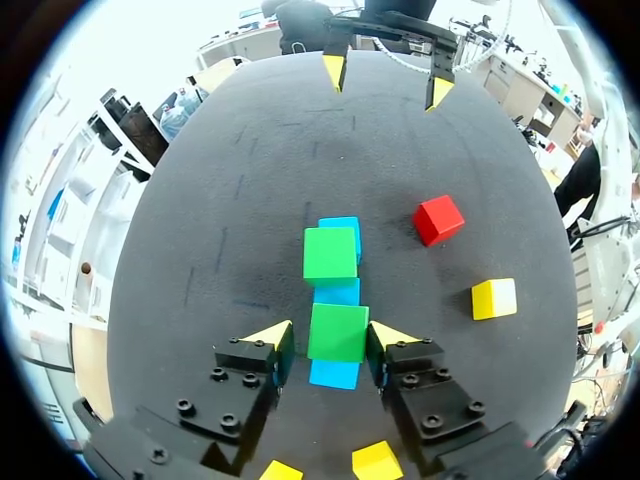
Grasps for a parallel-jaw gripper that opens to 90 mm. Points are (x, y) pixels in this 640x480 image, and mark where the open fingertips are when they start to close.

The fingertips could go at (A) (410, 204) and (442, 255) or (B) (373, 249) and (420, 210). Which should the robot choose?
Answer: A

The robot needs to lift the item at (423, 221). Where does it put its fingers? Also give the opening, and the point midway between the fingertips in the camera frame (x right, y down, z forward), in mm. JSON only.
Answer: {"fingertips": [[415, 196], [454, 258]], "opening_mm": 69, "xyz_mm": [96, -17, 174]}

